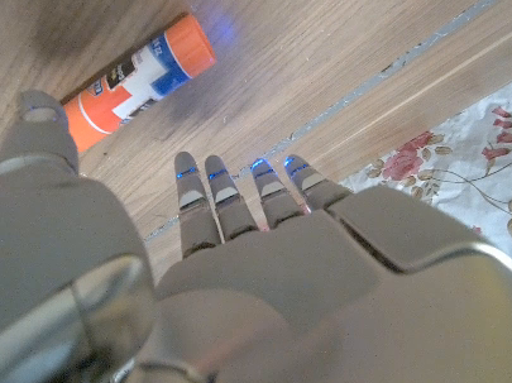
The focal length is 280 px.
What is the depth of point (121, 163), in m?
0.25
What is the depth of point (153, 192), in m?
0.31
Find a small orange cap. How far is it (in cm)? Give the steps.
Location: (187, 41)
Opposite edges: (175, 55), (206, 36)
Size in the image = √((206 − 175)² + (55 − 36)²) = 36 px
Physical size ≈ 2.0 cm
Distance from the camera = focal length × physical size / size in the image = 280 × 2.0 / 36 = 15.6 cm
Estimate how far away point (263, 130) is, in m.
0.29
